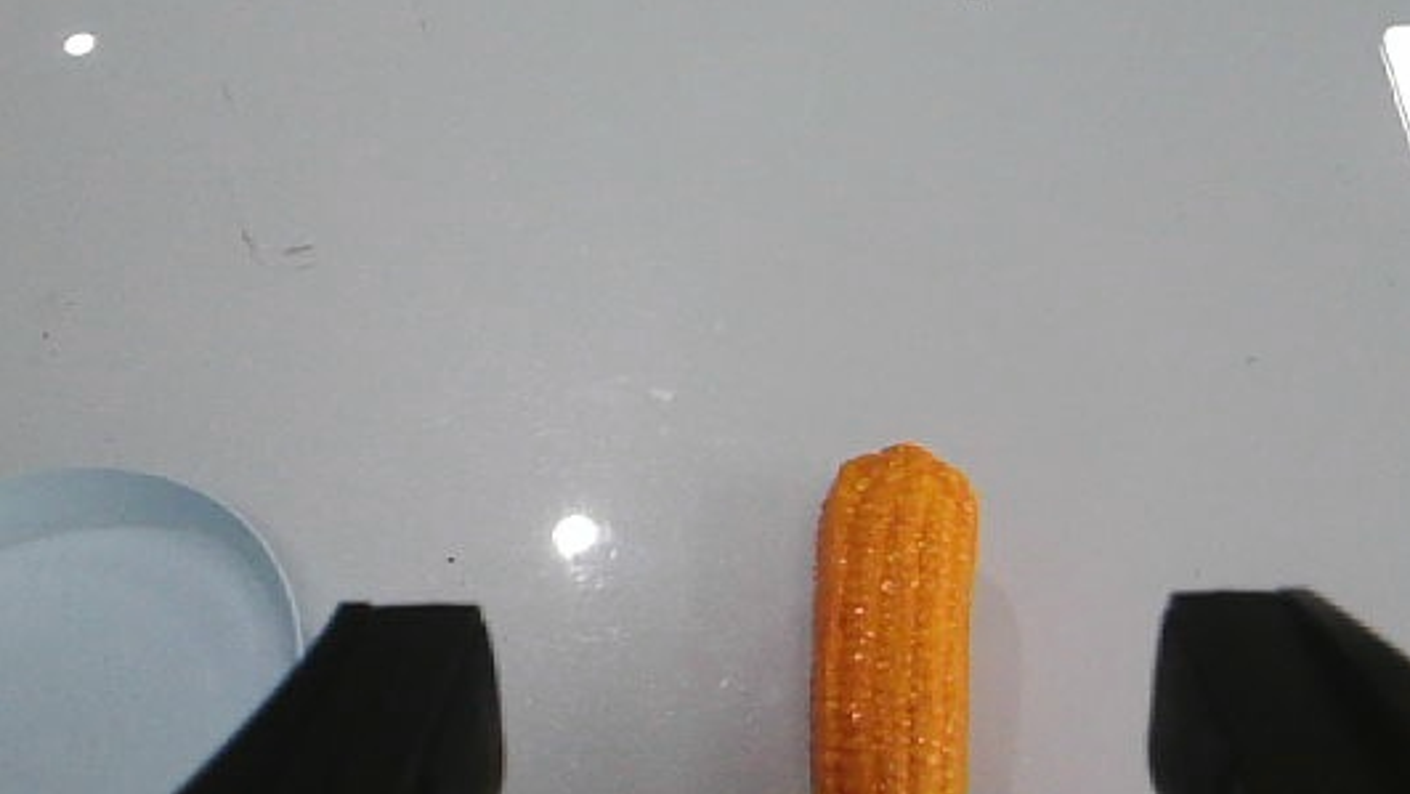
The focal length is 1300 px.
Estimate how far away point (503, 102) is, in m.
0.55
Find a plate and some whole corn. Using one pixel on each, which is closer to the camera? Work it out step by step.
Plate: pixel (128, 625), depth ≈ 40.6 cm
Whole corn: pixel (896, 537), depth ≈ 35.9 cm
Comparison: 35.9 < 40.6
Answer: whole corn
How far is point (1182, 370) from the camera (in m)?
0.44
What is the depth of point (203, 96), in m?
0.56
